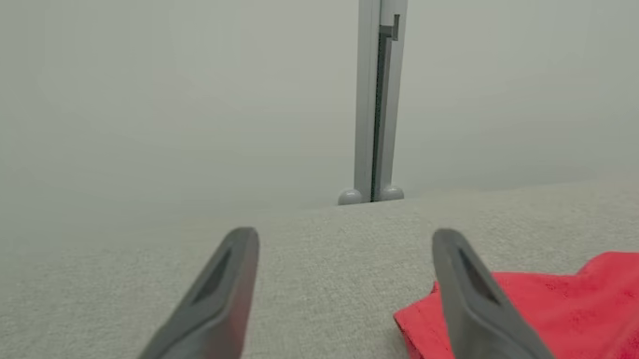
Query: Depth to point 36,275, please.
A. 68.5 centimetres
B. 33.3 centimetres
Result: B
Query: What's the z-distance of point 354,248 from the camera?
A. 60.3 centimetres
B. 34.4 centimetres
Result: B
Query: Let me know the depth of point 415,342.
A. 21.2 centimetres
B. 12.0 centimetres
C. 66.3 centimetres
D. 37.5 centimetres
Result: A
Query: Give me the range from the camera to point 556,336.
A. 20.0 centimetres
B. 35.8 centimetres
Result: A
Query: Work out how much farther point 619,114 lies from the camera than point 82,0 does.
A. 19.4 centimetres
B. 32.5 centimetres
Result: A
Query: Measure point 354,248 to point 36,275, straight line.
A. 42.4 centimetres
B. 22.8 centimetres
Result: B
